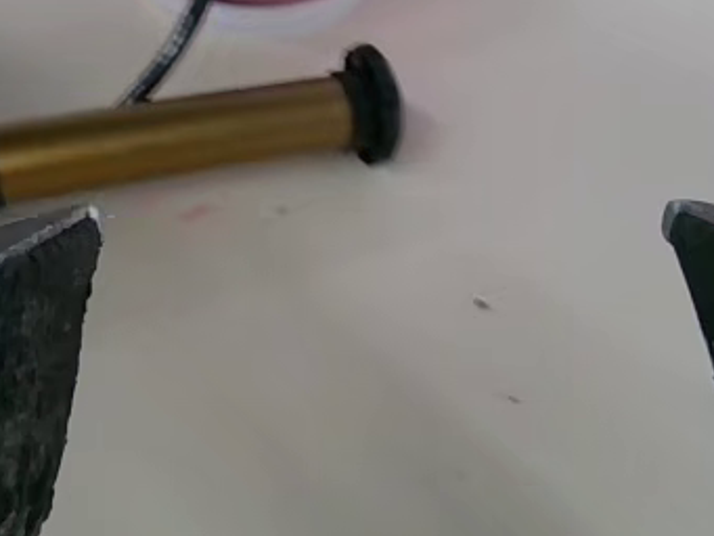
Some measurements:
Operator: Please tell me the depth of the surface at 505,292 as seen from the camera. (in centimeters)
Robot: about 26.8 cm
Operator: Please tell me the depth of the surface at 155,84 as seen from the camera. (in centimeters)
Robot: about 29.4 cm
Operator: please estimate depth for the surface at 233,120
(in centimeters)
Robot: about 28.8 cm
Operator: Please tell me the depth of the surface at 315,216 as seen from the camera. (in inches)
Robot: about 11.5 in
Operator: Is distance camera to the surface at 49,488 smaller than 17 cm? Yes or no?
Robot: yes
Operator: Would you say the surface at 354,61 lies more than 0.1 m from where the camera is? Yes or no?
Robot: yes
